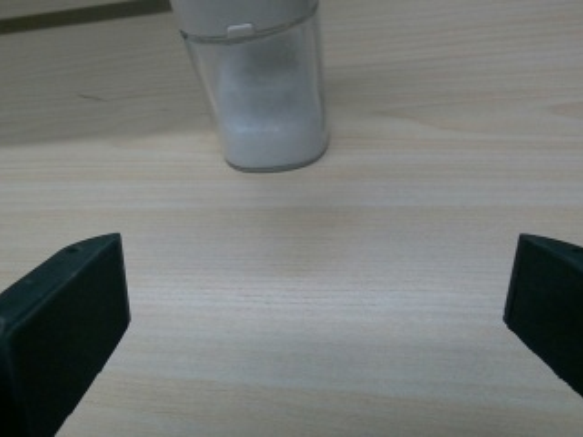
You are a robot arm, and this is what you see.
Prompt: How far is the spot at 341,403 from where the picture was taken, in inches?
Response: 7.0 in.

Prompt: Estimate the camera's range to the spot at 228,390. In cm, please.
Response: 18.8 cm.

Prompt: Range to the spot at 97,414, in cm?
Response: 18.6 cm.

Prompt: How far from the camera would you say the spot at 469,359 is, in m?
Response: 0.184 m.

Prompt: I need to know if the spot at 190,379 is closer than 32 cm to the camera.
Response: Yes.

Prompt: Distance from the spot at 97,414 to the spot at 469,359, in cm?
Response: 17.7 cm.

